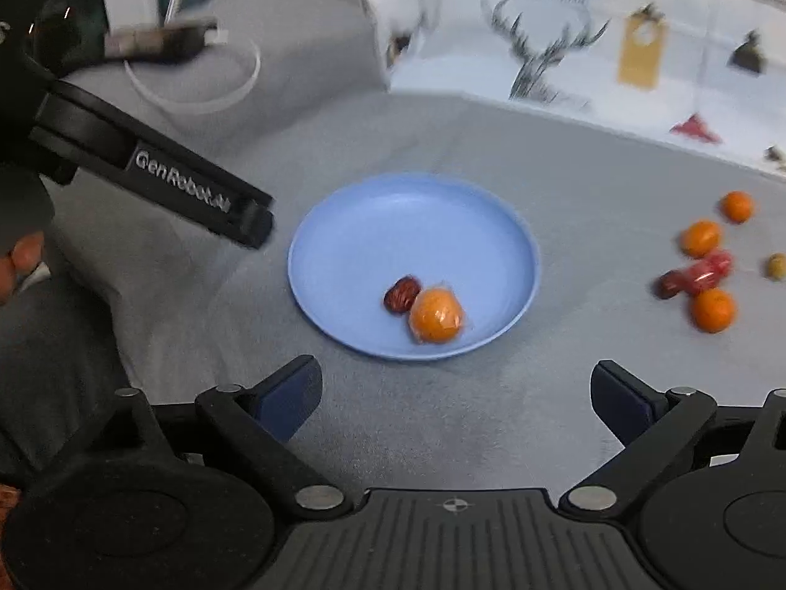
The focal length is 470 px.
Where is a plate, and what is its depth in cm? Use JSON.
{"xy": [384, 228], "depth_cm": 40.7}
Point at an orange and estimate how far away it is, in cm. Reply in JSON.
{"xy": [714, 310], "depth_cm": 34.3}
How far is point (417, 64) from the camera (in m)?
0.650
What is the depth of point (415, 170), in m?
0.488
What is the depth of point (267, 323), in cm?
33.3
